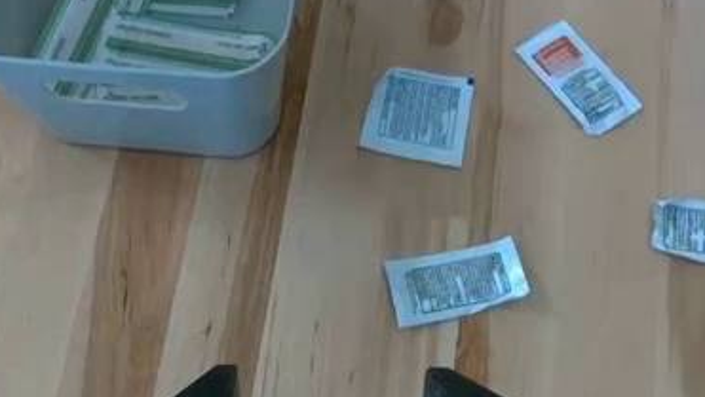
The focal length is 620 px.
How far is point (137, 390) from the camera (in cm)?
27.9
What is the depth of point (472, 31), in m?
0.32
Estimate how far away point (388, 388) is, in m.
0.28
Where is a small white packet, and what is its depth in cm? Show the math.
Pixel: (559, 57)
Edge pixels: (538, 32), (619, 123)
Apparent size = √((619 - 538)² + (123 - 32)²) = 122 px
Physical size ≈ 6.3 cm
Depth = focal length × physical size / apparent size = 620 × 6.3 / 122 = 32.0 cm
